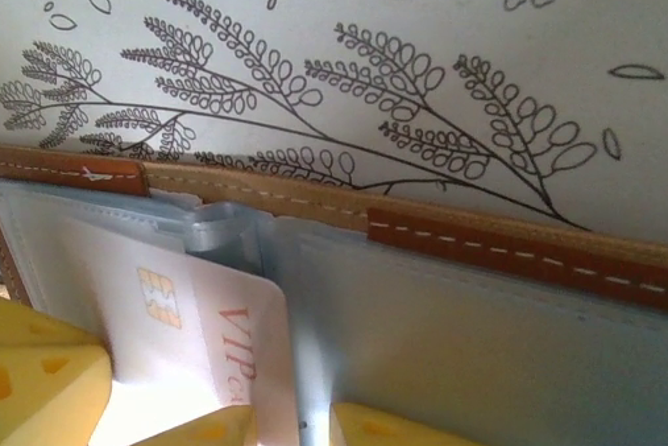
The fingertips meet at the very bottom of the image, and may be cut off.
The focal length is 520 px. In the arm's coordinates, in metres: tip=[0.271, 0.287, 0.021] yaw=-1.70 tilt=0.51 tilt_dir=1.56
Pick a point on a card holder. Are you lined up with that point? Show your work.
Card holder: at (544, 343)
Where the gripper would land: (293, 426)
Error right in the image ≈ 0.035 m
Error up in the image ≈ 0.031 m
Image right, in the arm's axes = (cos(yaw), sin(yaw)) = (cos(-1.70), sin(-1.70)) = (-0.129, -0.992)
Image up, in the arm's axes = (-sin(yaw), cos(yaw)) = (0.992, -0.129)
Move = error right × image right + error up × image up = 0.035 × (-0.129, -0.992) + 0.031 × (0.992, -0.129) = (0.026, -0.039) m
New position = tip + move = (0.271, 0.287) + (0.026, -0.039) = (0.297, 0.248) m
Distance to move = √(0.026² + (-0.039)²) = 0.047 m
Lined up (within 0.02 m)? 0.047 ≥ 0.02, so no
